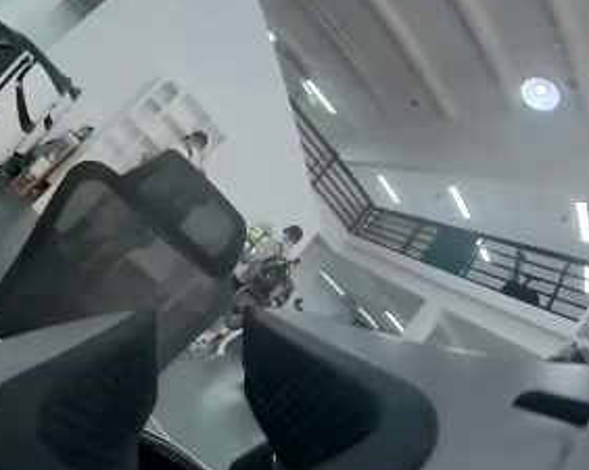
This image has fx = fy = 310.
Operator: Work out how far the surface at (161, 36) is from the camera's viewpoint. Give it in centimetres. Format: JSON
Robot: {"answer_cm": 280.6}
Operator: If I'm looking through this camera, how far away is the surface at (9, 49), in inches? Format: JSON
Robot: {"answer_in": 49.5}
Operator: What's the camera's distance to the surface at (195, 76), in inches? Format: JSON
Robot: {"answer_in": 122.1}
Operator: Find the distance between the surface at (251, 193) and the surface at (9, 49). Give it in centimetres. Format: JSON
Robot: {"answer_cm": 294.8}
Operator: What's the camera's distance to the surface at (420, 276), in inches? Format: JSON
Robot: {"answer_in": 203.5}
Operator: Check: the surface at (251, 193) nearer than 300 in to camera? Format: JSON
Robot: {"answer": true}
